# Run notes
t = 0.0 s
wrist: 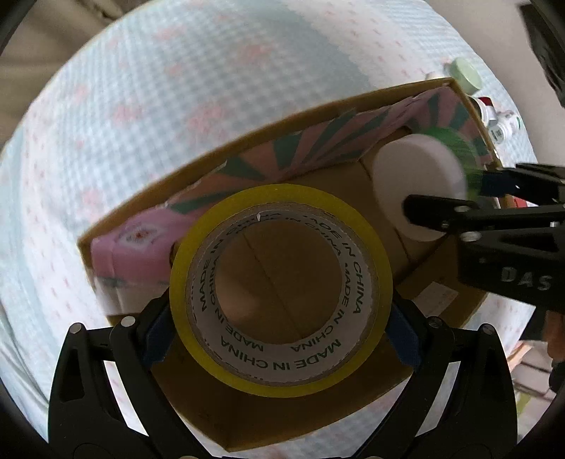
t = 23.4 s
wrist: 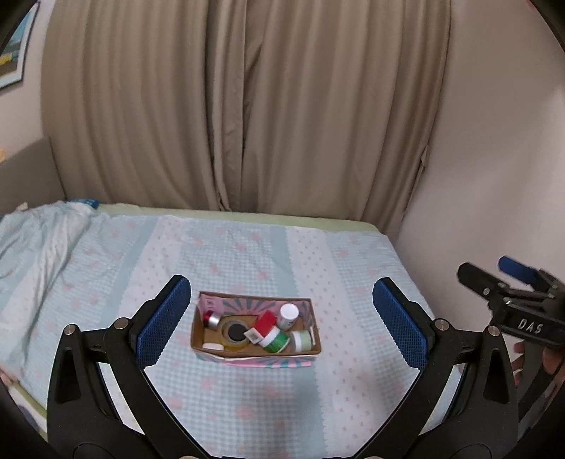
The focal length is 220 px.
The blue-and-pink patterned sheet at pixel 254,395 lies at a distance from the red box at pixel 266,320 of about twenty-two centimetres.
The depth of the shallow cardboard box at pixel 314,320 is fifty-three centimetres.
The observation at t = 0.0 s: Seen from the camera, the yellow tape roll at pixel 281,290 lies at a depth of eighteen centimetres.
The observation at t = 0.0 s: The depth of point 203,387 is twelve centimetres.
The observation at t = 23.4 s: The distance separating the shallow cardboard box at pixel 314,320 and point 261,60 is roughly ninety-one centimetres.
